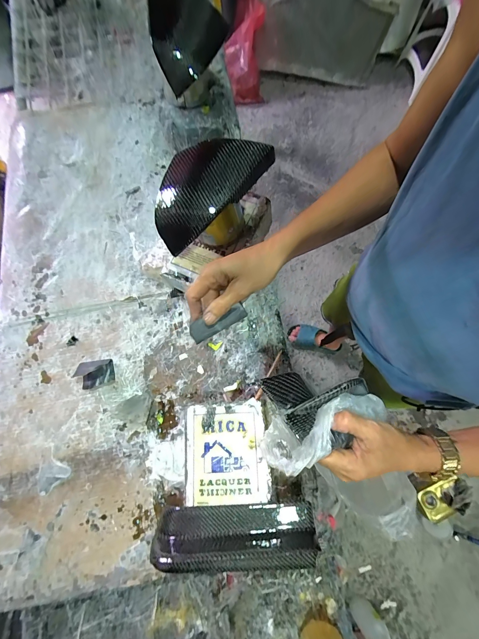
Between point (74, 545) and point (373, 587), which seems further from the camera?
point (373, 587)

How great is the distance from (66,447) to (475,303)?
747mm

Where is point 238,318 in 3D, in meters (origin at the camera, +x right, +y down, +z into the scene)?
(-0.001, -0.001, 0.370)

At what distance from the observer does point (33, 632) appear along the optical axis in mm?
561

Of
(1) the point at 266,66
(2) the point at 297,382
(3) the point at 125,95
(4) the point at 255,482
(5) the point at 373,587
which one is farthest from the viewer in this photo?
(1) the point at 266,66

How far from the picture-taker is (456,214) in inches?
10.20

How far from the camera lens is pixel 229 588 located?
56.7cm

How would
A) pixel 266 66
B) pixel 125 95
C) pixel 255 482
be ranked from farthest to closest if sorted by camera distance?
pixel 266 66 → pixel 125 95 → pixel 255 482

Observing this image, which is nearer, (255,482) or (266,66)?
(255,482)

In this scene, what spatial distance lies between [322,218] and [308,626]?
2.307 feet

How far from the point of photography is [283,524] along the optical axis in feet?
1.564

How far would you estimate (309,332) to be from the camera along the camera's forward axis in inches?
53.03

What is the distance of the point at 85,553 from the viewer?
0.581 metres

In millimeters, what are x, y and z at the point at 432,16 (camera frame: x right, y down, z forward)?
(984, -1542, 1507)

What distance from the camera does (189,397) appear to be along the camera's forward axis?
663 mm

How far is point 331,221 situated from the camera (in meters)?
0.378

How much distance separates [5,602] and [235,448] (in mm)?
535

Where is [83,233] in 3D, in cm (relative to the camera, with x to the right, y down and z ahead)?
(-39.7, -21.8, 75.4)

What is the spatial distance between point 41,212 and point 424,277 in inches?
34.24

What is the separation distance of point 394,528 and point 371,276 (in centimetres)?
30.1

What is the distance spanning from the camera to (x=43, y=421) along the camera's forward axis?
2.116 ft

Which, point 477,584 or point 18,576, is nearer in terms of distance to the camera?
point 18,576

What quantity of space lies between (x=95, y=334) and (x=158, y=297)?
16.9 cm
